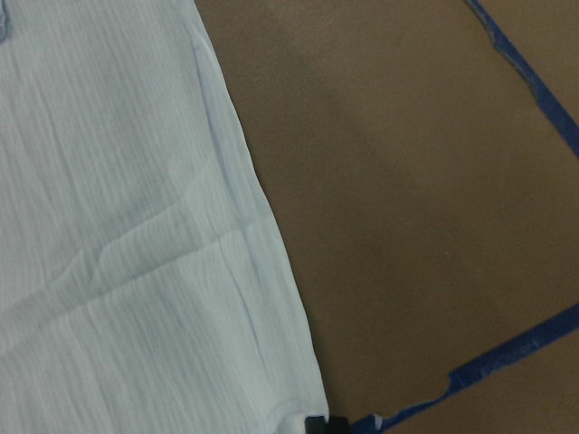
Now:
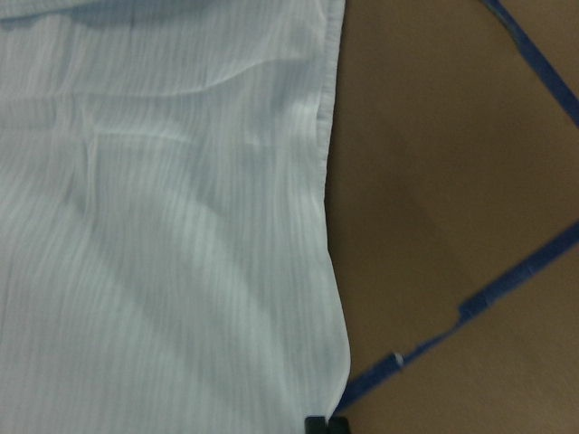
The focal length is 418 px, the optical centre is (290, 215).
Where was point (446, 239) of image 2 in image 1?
[441, 299]
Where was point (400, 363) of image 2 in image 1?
[378, 426]
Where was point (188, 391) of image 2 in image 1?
out of view
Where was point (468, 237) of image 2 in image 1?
[465, 299]
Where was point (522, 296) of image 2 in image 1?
[523, 371]
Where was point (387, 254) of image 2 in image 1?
[376, 309]
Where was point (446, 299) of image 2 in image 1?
[436, 364]
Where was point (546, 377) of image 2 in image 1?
out of view
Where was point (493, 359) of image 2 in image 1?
out of view
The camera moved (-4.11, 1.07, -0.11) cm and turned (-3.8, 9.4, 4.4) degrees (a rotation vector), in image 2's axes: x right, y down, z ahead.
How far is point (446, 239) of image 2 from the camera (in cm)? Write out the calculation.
Match in image 1: (441, 299)
Lens distortion: small
Corrected for the turn = (441, 299) rotated by (3.8, -9.4, -4.4) degrees = (371, 259)
Disparity in x = 371 - 446 = -75 px
Pixels from centre = 371 - 290 = 81 px
Depth = (focal length × move right - pixels from centre × move ahead) / disparity = (418 × (-4.11) - 81 × (-0.11)) / (-75) = (-1717.98 - (-8.91)) / (-75) = -1709.07 / (-75) = 22.8 cm
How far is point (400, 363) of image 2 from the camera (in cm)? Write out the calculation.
Match in image 1: (378, 426)
Lens distortion: small
Corrected for the turn = (378, 426) rotated by (3.8, -9.4, -4.4) degrees = (321, 384)
Disparity in x = 321 - 400 = -79 px
Pixels from centre = 321 - 290 = 31 px
Depth = (focal length × move right - pixels from centre × move ahead) / disparity = (418 × (-4.11) - 31 × (-0.11)) / (-79) = (-1717.98 - (-3.41)) / (-79) = -1714.57 / (-79) = 21.7 cm
